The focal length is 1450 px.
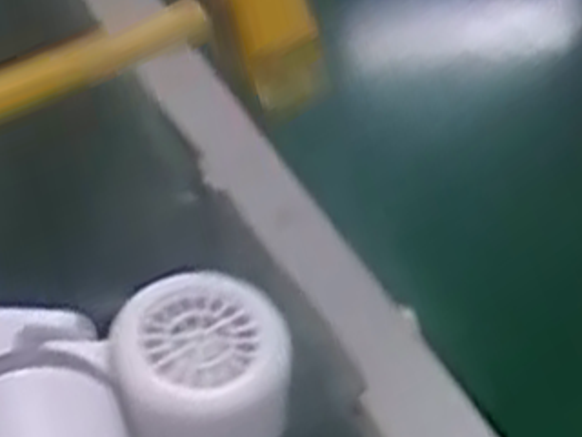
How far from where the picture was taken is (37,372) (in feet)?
1.394

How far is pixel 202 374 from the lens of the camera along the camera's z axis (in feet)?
1.451

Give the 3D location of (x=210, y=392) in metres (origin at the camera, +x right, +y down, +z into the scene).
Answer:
(-0.024, 0.053, 0.440)

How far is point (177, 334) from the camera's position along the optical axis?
449 millimetres

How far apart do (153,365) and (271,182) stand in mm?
184

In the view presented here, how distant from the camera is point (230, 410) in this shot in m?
0.441

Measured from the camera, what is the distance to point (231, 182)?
604mm

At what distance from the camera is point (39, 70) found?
0.423 m

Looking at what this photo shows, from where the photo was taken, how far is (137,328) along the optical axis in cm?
45.2

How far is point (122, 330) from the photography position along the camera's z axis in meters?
0.455

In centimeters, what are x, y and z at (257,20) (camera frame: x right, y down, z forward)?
(-1.0, -5.9, 43.7)

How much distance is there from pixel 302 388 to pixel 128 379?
0.082 meters

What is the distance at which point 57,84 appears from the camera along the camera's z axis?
0.437m

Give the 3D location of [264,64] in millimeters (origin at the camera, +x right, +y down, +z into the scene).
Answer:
(-8, -46, 442)
